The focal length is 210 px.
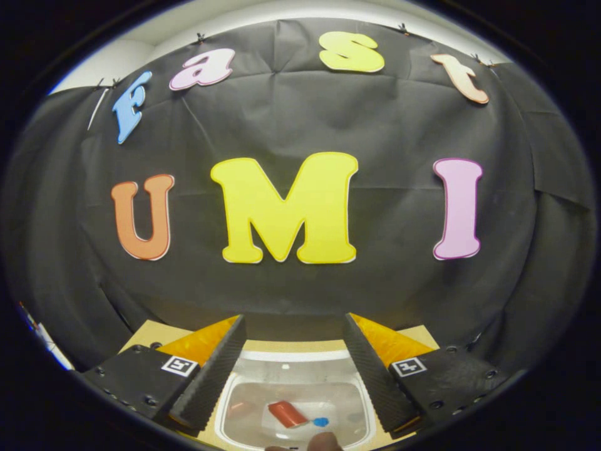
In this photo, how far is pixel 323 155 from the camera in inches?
17.06

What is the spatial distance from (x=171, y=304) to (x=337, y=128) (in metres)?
0.788

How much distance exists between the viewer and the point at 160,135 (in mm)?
441

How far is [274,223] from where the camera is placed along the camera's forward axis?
1.536ft

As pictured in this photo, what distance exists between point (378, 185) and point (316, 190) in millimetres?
147

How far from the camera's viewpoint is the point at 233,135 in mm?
436

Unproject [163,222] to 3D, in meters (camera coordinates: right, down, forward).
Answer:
(-0.398, -0.016, 0.485)

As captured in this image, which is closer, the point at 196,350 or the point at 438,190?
the point at 196,350

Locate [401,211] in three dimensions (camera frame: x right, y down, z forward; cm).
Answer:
(24.4, -4.0, 44.0)

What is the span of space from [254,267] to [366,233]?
29.4cm

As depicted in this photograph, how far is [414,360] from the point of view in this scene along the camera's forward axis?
0.193 ft

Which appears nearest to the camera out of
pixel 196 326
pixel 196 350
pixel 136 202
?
pixel 196 350

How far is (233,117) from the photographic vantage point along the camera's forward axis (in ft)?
1.400

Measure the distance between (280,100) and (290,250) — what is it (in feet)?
1.433

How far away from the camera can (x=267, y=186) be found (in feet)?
1.487

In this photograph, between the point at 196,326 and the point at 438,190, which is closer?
the point at 438,190

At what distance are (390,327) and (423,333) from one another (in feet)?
0.538

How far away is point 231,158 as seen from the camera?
17.60 inches

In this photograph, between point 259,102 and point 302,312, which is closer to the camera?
point 259,102

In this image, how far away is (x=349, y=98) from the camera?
40.1 centimetres

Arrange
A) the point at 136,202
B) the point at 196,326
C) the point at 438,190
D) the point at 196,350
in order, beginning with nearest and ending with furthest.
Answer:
the point at 196,350, the point at 438,190, the point at 136,202, the point at 196,326

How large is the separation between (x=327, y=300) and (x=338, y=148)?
438 millimetres

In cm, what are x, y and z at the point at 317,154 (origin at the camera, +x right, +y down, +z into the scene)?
(3.8, -18.5, 43.4)
